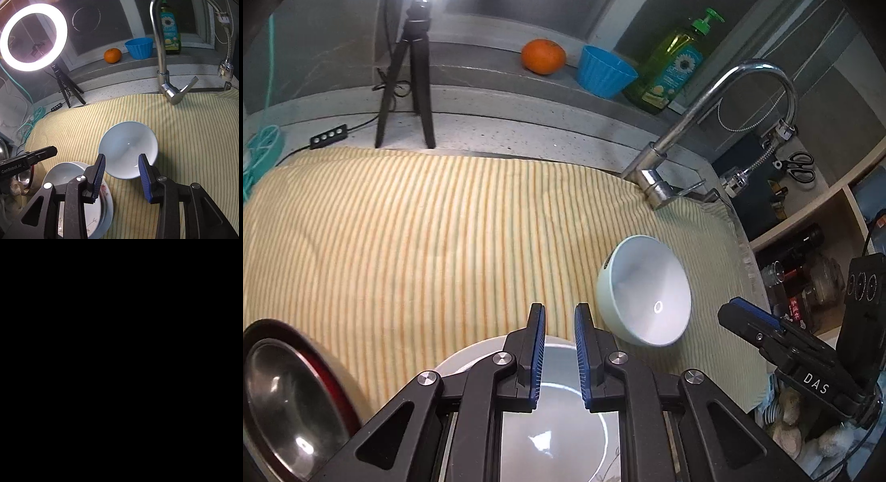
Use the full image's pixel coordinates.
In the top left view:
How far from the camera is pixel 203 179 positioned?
158 millimetres

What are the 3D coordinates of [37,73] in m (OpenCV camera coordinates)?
(-0.417, -0.243, 0.433)

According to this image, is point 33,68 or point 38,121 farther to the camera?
point 38,121

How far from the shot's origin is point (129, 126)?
0.728 ft

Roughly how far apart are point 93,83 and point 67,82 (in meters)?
0.13

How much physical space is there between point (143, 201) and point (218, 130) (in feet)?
0.79

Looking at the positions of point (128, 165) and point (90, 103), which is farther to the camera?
point (90, 103)

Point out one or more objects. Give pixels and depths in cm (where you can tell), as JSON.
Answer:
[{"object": "blue cup", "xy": [139, 48], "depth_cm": 33.8}, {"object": "soap bottle", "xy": [170, 31]}, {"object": "tripod", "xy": [32, 37]}, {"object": "faucet", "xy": [163, 73], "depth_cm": 26.9}, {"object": "white bowl", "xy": [69, 174], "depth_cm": 23.3}, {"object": "pale blue-white bowl", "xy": [128, 147], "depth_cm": 23.8}]

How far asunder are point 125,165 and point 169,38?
0.43m

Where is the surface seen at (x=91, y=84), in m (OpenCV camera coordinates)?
(-0.127, -0.157, 0.486)

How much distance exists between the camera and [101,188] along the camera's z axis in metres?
0.19

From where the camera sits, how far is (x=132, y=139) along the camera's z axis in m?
0.23

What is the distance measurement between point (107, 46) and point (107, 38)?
0.133 ft

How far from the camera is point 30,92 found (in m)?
0.54

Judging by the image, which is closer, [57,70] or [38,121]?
[57,70]

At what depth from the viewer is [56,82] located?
0.49m

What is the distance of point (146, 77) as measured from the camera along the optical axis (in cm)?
43.6

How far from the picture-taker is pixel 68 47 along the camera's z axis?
17.85 inches
